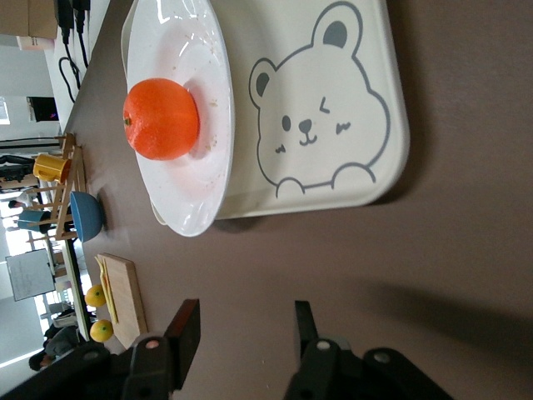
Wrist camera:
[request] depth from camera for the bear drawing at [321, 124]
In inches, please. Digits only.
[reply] 7.8
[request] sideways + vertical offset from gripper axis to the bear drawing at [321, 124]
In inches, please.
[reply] 1.7 right, then 4.0 up
